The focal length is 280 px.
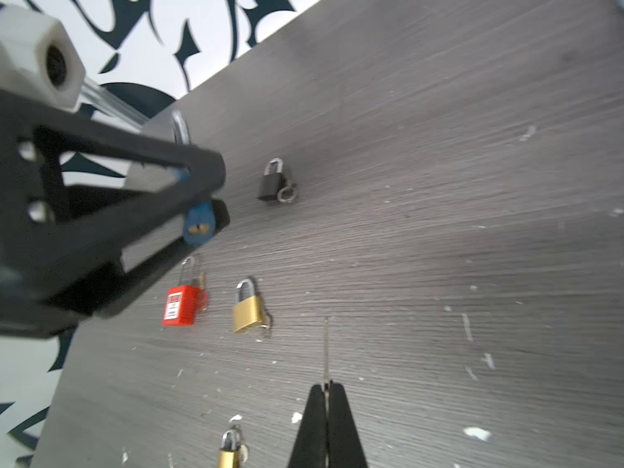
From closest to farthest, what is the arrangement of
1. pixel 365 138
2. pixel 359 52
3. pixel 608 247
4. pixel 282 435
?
pixel 608 247 < pixel 282 435 < pixel 365 138 < pixel 359 52

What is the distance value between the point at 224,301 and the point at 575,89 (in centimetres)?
36.7

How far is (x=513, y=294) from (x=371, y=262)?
0.339 ft

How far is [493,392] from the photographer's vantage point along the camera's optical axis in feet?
0.519

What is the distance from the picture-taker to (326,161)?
30.7cm

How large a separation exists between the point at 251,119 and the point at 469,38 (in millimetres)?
303

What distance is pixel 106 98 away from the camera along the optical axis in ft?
2.399

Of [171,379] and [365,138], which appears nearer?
[365,138]

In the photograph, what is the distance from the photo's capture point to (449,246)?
0.201 meters

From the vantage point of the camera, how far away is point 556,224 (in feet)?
0.544

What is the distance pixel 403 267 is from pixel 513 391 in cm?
9.9

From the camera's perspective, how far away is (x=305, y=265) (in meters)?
0.278

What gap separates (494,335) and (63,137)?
0.767 feet

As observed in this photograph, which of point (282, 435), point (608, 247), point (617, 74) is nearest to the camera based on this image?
point (608, 247)

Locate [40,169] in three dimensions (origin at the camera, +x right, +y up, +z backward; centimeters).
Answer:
(-9.1, 2.0, -9.9)

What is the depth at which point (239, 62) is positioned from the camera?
531mm

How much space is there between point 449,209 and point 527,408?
127 millimetres

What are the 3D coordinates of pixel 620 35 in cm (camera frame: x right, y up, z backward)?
(20.9, 12.6, -17.8)

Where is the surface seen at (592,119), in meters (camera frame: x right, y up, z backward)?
(0.184, 0.071, -0.172)

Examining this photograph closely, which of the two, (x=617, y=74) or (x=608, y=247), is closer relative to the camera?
(x=608, y=247)

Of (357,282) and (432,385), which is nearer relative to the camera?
(432,385)

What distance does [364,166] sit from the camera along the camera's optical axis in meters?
0.273

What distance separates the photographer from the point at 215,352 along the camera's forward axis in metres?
0.316
